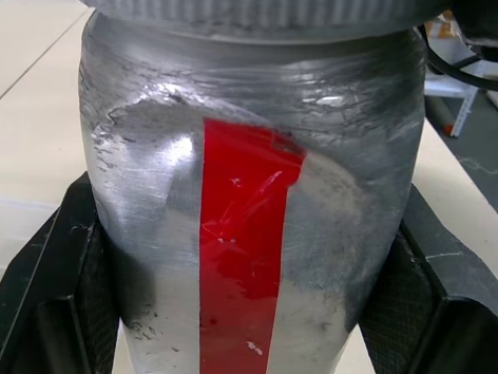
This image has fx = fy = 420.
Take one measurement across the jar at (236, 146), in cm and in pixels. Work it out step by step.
Physical size ≈ 4.9 cm
Edges: (84, 146), (417, 146)
Apparent size = 417 − 84 = 333 px
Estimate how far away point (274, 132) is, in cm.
5.3
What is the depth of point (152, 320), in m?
0.070
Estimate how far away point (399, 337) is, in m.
0.064
